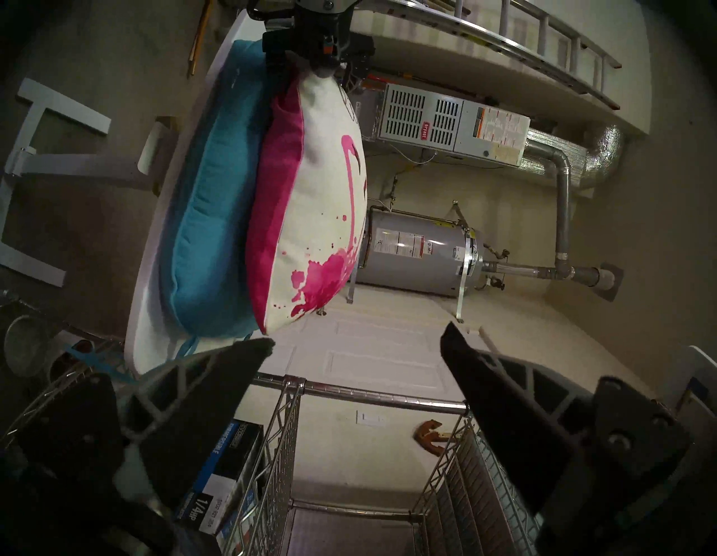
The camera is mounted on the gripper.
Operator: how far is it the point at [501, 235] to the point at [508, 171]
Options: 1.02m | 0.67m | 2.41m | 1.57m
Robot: 0.67m
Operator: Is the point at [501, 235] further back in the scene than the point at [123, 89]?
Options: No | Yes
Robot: Yes
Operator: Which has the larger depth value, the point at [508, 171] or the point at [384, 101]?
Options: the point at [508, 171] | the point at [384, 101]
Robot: the point at [508, 171]
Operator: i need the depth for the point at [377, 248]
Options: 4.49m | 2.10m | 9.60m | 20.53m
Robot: 2.10m
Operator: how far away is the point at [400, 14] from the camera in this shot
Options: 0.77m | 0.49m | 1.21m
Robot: 1.21m
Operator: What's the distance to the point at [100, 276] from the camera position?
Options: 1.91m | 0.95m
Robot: 0.95m
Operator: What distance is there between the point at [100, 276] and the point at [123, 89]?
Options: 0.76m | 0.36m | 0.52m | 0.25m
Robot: 0.76m
